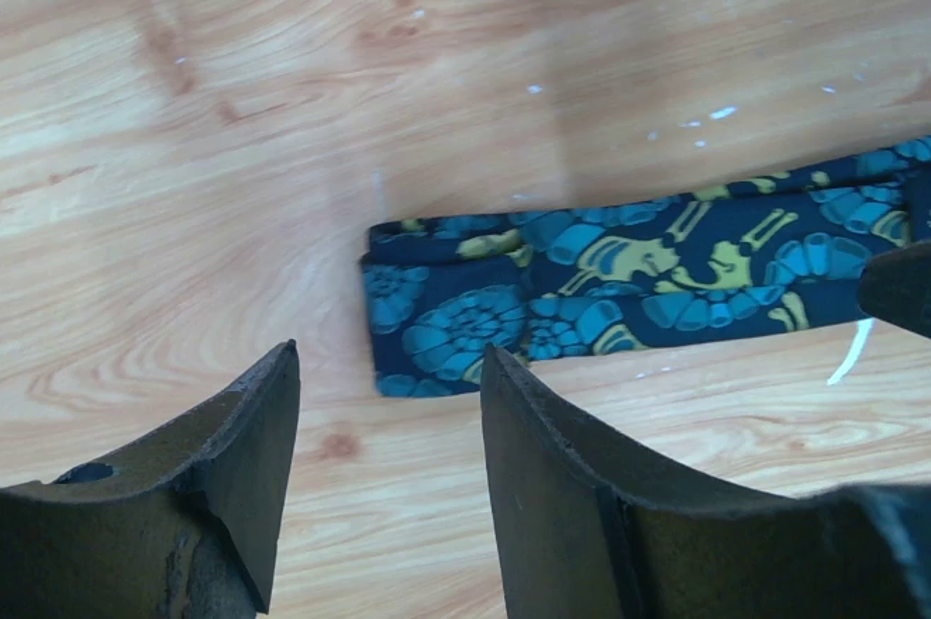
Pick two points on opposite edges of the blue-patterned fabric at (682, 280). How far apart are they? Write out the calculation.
True size ≈ 5.7 cm
Endpoints: (669, 197), (693, 343)
Apparent size = √((693 - 669)² + (343 - 197)²) = 148 px
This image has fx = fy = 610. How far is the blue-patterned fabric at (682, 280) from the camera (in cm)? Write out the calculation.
Distance = focal length × true size / apparent size = 610 × 5.7 / 148 = 23.5 cm
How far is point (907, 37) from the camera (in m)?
0.217
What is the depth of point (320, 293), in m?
0.244
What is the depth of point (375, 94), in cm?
23.0
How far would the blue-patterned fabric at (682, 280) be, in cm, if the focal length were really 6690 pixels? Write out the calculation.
Distance = focal length × true size / apparent size = 6690 × 5.7 / 148 = 257.7 cm
